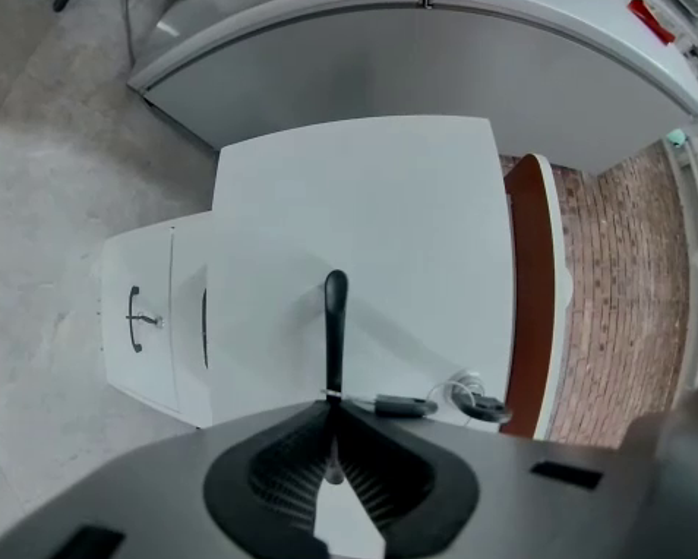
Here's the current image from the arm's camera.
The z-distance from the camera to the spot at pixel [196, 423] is 10.2 in.
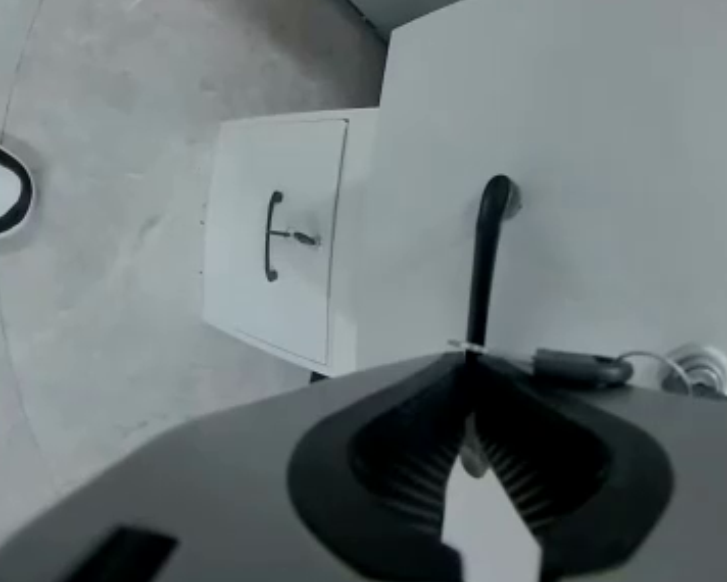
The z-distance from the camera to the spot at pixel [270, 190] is 16.4 in.
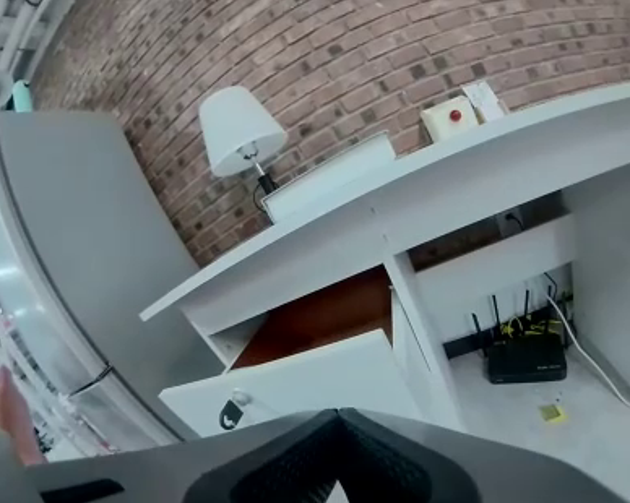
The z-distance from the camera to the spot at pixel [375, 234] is 9.6 in.
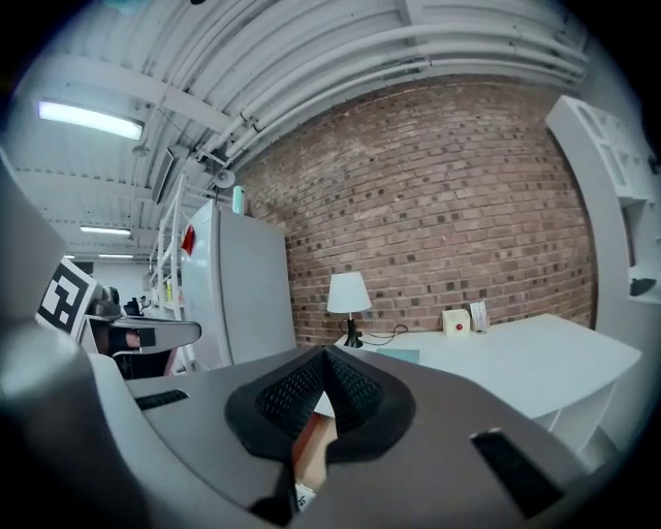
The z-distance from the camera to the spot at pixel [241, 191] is 31.1 in.
